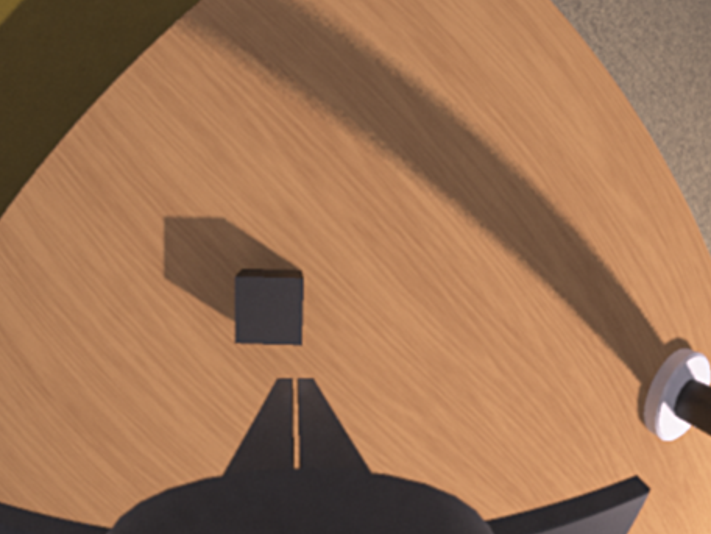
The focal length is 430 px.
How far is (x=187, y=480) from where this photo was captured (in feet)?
0.898

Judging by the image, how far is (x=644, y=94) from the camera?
3.268 feet

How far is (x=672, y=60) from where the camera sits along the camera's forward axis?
1.008 m

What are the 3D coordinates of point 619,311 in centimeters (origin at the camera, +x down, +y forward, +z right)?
(4.0, 31.5, 22.5)

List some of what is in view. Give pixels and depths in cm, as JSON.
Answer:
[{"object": "block", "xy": [268, 306], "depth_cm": 23.0}]

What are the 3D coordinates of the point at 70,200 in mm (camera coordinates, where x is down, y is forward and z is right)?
(-43, 238, -189)

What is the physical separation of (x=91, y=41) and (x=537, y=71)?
0.712 metres

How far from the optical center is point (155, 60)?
0.776 ft

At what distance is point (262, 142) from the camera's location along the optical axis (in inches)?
10.05

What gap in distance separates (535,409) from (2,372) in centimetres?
42.0

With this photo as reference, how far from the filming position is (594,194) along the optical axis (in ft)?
0.979

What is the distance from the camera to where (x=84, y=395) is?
10.02 inches

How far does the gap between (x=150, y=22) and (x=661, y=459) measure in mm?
1063

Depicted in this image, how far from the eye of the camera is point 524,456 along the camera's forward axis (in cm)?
31.6
